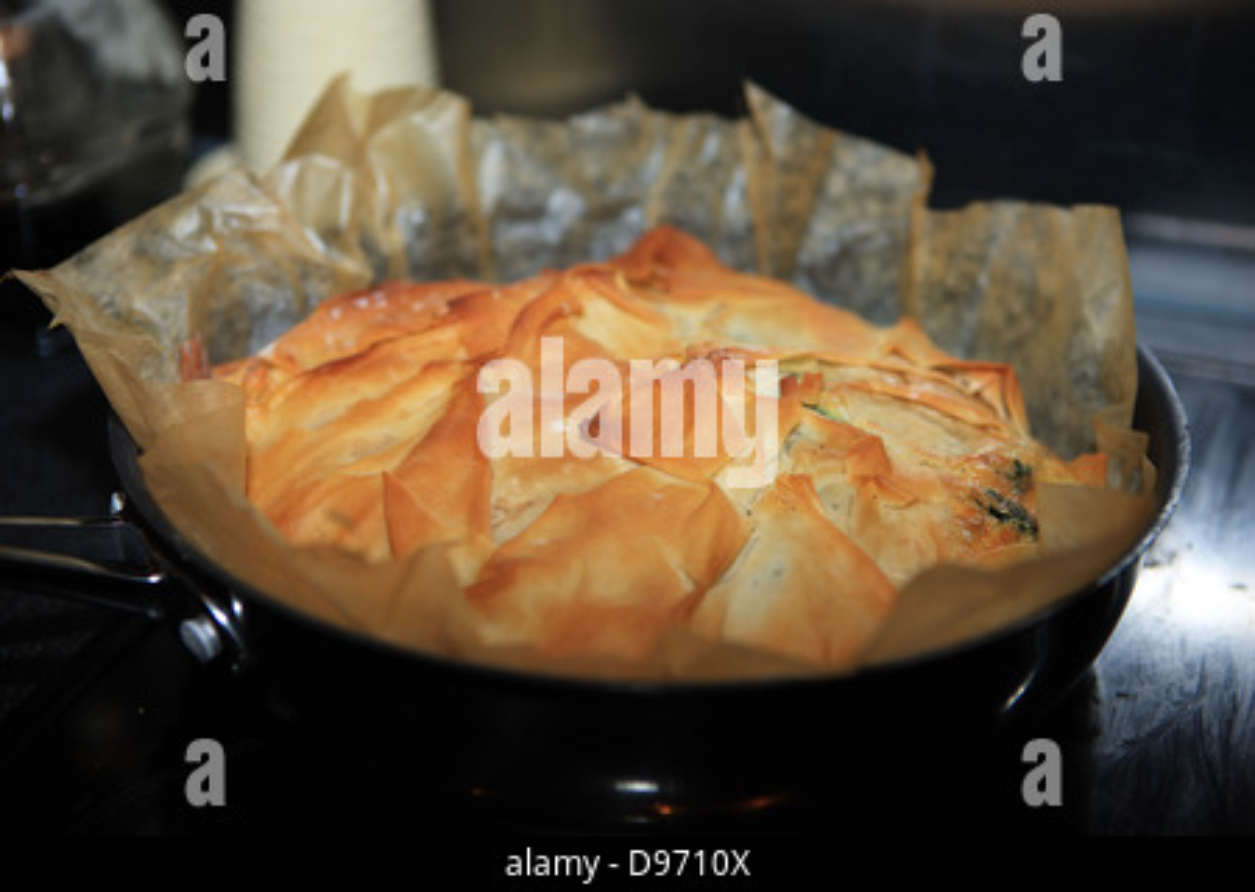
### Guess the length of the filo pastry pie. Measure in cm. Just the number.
24

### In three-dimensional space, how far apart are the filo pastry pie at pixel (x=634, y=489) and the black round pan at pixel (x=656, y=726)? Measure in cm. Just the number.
9

